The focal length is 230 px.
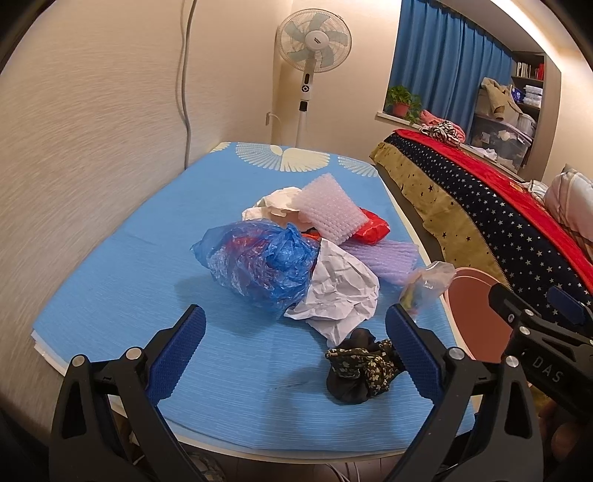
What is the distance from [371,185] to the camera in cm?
49.8

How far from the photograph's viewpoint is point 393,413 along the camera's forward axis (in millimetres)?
136

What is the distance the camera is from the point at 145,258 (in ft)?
0.764

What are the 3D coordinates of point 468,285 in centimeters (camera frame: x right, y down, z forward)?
(32.3, 8.1, 33.5)

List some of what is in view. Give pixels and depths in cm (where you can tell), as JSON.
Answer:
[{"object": "blue plastic bag", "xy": [259, 267], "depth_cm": 17.3}, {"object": "dark floral cloth wad", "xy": [360, 367]}]

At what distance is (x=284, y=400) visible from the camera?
0.144 metres

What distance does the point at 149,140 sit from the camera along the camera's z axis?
30.1 cm

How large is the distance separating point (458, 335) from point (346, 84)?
5.417 ft

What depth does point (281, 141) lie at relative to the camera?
5.222 feet

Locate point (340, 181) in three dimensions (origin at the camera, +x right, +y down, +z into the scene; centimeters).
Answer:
(10.1, -13.9, 51.0)

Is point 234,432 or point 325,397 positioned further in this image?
point 325,397

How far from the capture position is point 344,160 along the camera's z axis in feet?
2.047

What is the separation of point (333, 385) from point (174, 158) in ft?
1.548

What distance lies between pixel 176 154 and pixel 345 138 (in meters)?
1.431

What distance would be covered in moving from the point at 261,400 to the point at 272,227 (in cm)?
14.6

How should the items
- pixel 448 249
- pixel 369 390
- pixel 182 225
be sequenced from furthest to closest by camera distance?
pixel 448 249 → pixel 182 225 → pixel 369 390

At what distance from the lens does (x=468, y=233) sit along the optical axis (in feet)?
1.515

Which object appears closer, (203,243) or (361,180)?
(203,243)
